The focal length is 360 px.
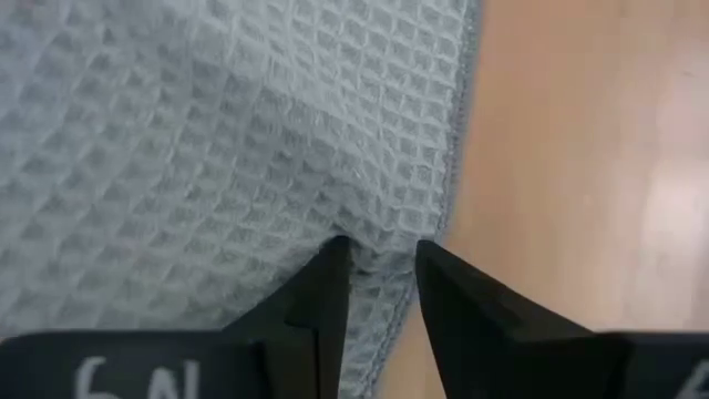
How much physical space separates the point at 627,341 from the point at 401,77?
0.294 feet

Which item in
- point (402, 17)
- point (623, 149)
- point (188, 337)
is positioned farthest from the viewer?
point (623, 149)

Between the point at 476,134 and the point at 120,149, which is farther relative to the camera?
the point at 476,134

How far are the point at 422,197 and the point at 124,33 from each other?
8.8 cm

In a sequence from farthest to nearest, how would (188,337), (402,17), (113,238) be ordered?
1. (402,17)
2. (113,238)
3. (188,337)

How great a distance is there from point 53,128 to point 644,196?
0.621 ft

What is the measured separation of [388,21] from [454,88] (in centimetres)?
2.9

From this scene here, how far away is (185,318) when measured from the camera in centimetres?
9.0

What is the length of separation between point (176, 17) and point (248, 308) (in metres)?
0.07

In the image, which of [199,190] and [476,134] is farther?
[476,134]

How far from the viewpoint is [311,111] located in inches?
3.84

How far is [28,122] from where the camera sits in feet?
0.25

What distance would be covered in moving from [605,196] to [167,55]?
5.88 inches

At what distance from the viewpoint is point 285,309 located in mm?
64

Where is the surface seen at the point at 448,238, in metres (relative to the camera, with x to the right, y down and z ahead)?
(0.031, 0.012, 0.116)

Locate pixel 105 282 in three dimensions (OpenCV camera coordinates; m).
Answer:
(-0.058, 0.019, 0.084)

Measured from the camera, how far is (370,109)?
107 millimetres

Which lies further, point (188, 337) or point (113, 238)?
point (113, 238)

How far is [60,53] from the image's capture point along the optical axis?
7.9 centimetres

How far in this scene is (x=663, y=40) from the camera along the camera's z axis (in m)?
0.13

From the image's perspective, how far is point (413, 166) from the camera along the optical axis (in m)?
0.11

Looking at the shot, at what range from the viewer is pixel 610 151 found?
5.15 inches

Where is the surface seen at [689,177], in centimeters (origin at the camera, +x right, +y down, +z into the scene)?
(13.6, -0.9, 14.4)
